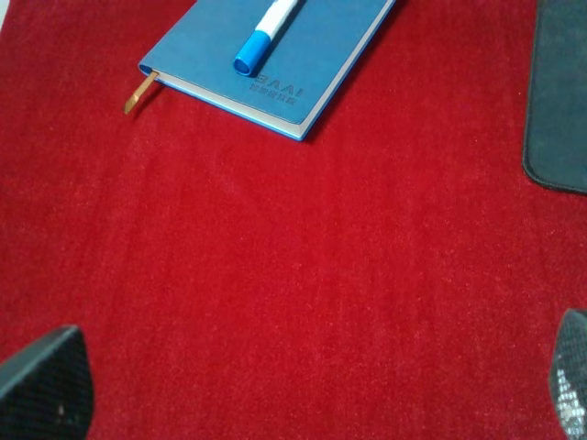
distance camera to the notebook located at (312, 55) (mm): 474
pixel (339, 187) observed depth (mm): 432
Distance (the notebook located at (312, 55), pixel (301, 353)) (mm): 253
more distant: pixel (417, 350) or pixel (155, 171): pixel (155, 171)
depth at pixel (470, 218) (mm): 409
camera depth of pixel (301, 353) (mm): 357
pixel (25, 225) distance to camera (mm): 432
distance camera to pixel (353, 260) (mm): 395
